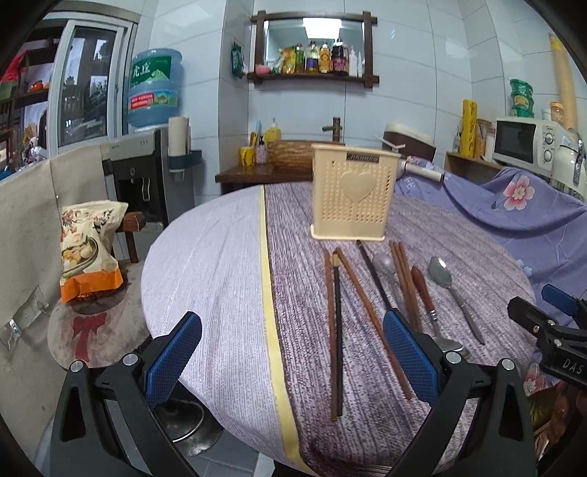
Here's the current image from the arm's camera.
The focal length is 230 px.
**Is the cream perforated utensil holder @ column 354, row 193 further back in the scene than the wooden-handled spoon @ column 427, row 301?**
Yes.

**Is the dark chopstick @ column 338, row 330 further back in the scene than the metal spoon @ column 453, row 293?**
No.

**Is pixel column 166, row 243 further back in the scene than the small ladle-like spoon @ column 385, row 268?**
Yes.

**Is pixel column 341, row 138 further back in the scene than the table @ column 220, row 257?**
Yes.

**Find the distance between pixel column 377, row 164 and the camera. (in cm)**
That's 31.5cm.

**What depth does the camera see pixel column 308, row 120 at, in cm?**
Somewhere near 119.5cm.

